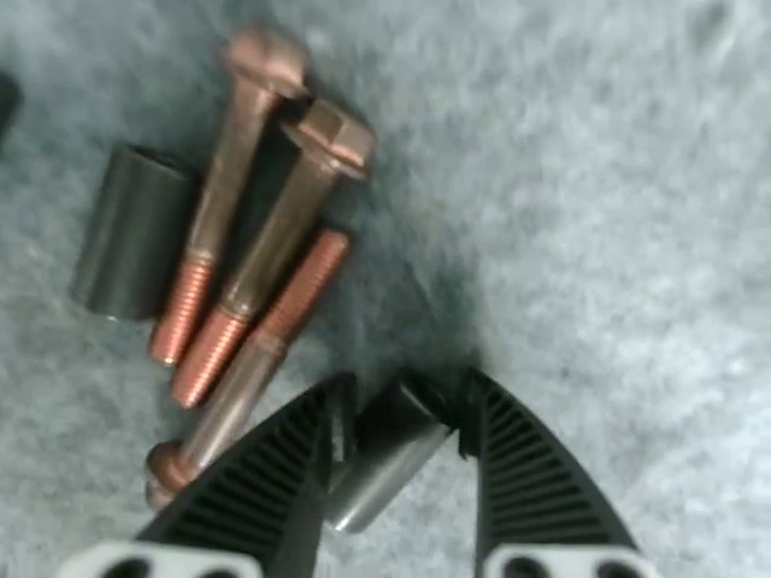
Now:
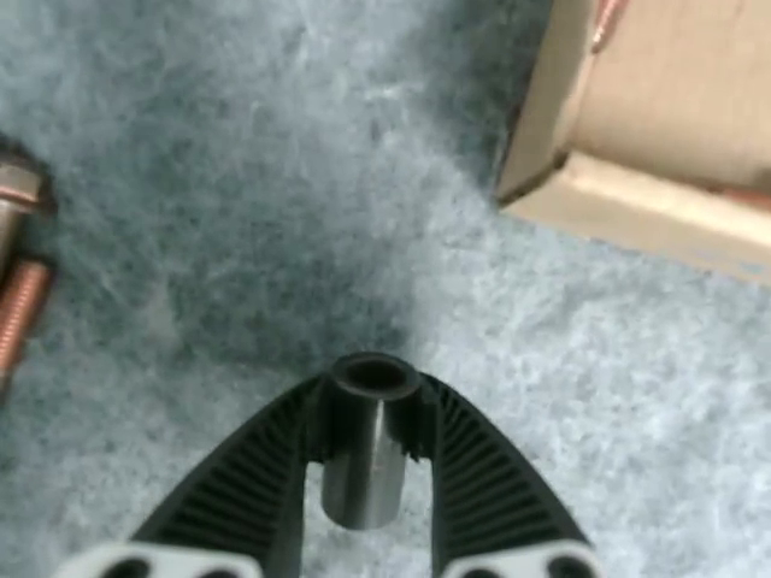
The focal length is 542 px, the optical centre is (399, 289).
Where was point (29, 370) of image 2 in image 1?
[305, 347]
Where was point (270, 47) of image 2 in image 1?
[670, 20]
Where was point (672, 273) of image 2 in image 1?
out of view
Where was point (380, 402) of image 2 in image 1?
moved
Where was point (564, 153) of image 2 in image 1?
out of view
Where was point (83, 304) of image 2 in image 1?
[379, 285]
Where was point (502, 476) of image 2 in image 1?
on the gripper
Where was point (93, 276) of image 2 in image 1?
[397, 257]
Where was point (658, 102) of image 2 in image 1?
out of view
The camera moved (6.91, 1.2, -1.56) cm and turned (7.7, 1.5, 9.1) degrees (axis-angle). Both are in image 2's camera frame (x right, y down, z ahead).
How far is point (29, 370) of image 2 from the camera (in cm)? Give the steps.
Match in image 1: (305, 347)
Lens distortion: small
With the camera's turn undone = (305, 347) rotated by (-7.7, -1.5, -9.1) degrees = (304, 438)
Parallax in x = 304 - 29 = 275 px
Pixels from centre = 304 - 399 = -95 px
Depth = (focal length * move right - pixels from centre * move ahead) / parallax = (542 * 6.91 - (-95) * (-1.56)) / 275 = (3745.22 - 148.2) / 275 = 3597.02 / 275 = 13.1 cm
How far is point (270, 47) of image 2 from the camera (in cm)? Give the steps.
Match in image 1: (670, 20)
Lens distortion: small
With the camera's turn undone = (670, 20) rotated by (-7.7, -1.5, -9.1) degrees = (600, 73)
Parallax in x = 600 - 270 = 330 px
Pixels from centre = 600 - 399 = 201 px
Depth = (focal length * move right - pixels from centre * move ahead) / parallax = (542 * 6.91 - 201 * (-1.56)) / 330 = (3745.22 - (-313.56)) / 330 = 4058.78 / 330 = 12.3 cm
